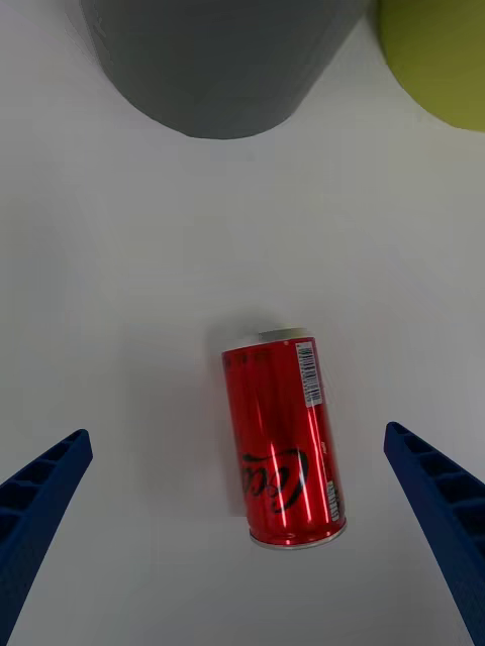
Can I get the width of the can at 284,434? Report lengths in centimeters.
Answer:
It measures about 4.8 cm.
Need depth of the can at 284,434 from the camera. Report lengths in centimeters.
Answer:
Approximately 19.5 cm.
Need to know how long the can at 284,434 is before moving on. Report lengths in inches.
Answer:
Around 3.9 in long.
